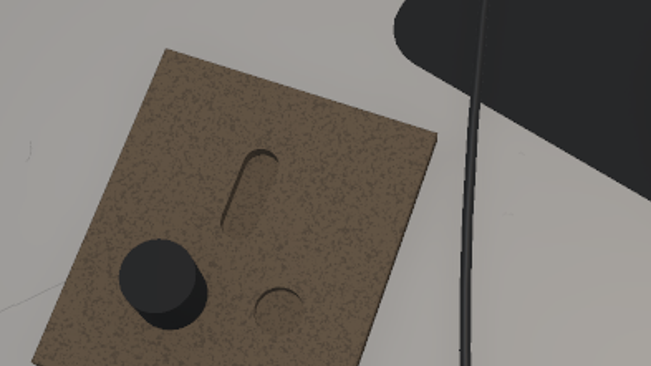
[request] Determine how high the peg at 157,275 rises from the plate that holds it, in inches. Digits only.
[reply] 1
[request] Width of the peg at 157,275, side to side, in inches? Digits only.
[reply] 1
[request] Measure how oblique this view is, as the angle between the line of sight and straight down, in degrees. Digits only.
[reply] 20
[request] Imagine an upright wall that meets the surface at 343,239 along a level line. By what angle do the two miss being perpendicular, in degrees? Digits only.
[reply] 0
